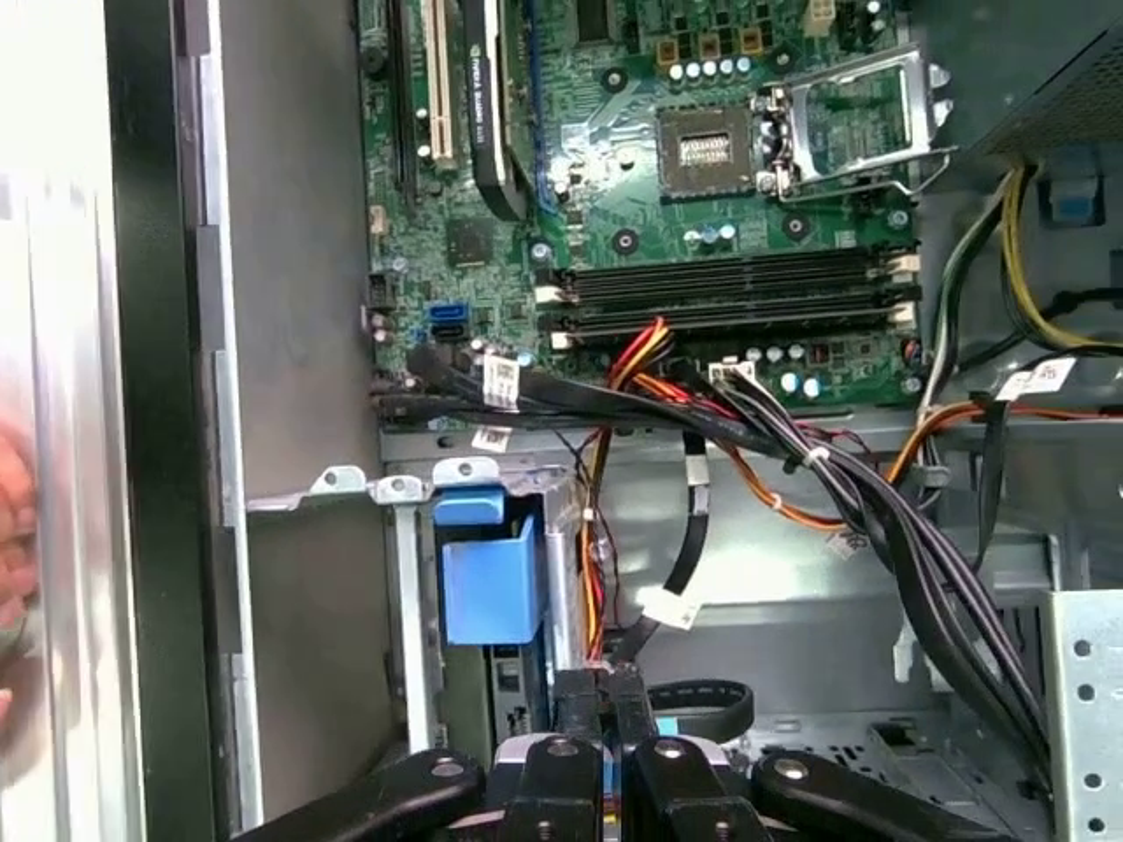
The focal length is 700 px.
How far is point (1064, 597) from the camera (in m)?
0.157
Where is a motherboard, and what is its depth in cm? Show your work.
Location: (590, 167)
Edges: (369, 205), (911, 205)
Size in the image = 911 - 369 = 542 px
Physical size ≈ 24.2 cm
Distance = focal length * physical size / size in the image = 700 * 24.2 / 542 = 31.3 cm
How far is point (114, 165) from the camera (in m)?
0.171
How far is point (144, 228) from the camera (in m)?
0.170
